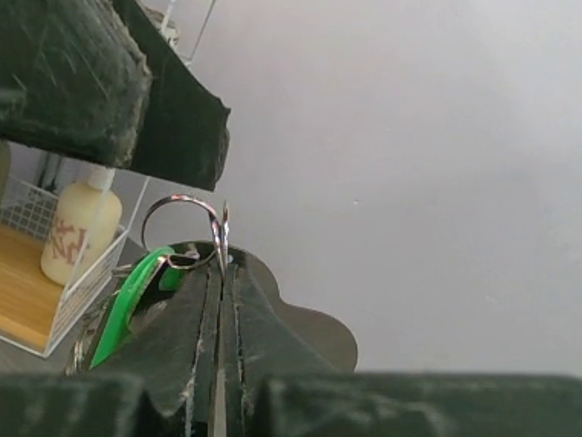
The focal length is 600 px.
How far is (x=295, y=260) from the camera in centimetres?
82.6

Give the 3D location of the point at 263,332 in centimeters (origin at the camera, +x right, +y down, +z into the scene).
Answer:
(-0.5, 1.8, 9.7)

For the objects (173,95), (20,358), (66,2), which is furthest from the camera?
(20,358)

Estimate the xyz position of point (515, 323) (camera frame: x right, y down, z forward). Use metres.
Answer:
(0.258, 0.121, 0.721)

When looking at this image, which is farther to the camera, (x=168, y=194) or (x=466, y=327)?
(x=168, y=194)

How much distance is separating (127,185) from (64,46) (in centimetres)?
74.0

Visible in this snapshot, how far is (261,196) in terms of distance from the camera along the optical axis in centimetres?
83.2

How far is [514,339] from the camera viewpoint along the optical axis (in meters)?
0.72

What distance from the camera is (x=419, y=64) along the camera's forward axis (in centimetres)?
72.0

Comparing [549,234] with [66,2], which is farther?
[549,234]

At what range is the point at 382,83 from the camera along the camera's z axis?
74.1cm

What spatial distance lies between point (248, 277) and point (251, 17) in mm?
726

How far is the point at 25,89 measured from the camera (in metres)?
0.07

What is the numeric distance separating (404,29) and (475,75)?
100 millimetres

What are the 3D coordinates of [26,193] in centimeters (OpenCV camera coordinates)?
(-39.0, -3.7, 84.8)

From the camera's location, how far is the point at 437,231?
2.434 feet

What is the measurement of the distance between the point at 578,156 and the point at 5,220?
2.334 feet

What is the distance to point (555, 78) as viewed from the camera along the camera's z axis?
66.6cm

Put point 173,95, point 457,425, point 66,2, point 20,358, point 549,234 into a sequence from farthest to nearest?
point 549,234 > point 20,358 > point 173,95 > point 66,2 > point 457,425

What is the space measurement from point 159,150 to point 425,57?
2.112 feet

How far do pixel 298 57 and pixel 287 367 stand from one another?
73.4 cm

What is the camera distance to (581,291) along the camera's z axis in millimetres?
688

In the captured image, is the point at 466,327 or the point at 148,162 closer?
the point at 148,162
